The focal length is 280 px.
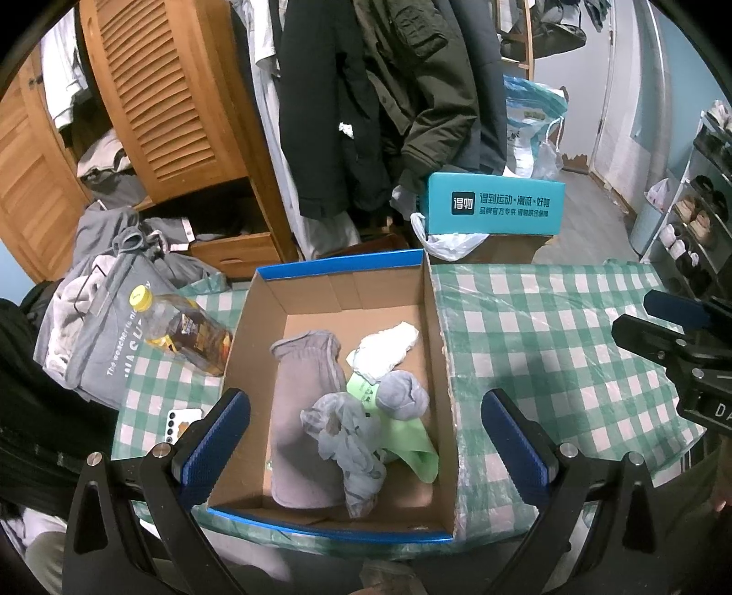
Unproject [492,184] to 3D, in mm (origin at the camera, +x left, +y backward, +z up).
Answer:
(-265, -498, 257)

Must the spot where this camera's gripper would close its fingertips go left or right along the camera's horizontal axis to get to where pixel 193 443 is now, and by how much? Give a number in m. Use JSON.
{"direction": "left", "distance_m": 0.052}

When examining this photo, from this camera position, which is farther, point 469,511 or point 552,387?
point 552,387

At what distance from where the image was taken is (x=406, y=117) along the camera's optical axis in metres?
0.521

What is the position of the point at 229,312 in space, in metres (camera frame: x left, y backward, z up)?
(0.237, -0.455, -0.008)

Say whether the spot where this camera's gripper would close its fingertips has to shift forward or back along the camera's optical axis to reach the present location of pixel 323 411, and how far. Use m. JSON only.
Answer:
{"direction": "forward", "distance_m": 0.135}

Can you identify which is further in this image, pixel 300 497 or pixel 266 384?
pixel 266 384

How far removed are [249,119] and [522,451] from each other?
0.814 metres

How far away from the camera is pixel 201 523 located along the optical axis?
251 millimetres

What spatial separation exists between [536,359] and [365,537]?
1.077 feet

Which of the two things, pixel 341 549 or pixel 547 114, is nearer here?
pixel 341 549

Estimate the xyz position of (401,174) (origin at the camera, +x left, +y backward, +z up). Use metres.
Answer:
(-0.082, -0.562, 0.295)

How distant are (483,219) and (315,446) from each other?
53.6 cm

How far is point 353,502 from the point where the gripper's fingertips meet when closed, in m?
0.186

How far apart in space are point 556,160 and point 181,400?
38.03 inches

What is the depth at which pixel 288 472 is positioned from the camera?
0.242 metres

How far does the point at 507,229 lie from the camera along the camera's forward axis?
556 mm

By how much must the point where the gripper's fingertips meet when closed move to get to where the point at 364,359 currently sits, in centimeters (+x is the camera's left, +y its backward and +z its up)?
(-0.1, -20.2, -2.6)

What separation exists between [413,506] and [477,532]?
0.271 feet

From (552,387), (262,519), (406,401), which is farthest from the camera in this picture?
(552,387)

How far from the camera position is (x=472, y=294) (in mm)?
412

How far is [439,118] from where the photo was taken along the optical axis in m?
0.439

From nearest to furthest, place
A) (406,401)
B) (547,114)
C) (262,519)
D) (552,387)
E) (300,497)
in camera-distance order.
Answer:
(262,519) < (300,497) < (406,401) < (552,387) < (547,114)

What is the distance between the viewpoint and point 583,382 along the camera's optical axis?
1.045 ft

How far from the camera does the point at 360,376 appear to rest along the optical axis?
1.169ft

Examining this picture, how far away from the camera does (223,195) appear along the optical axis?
996 millimetres

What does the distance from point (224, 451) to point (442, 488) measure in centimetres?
24.7
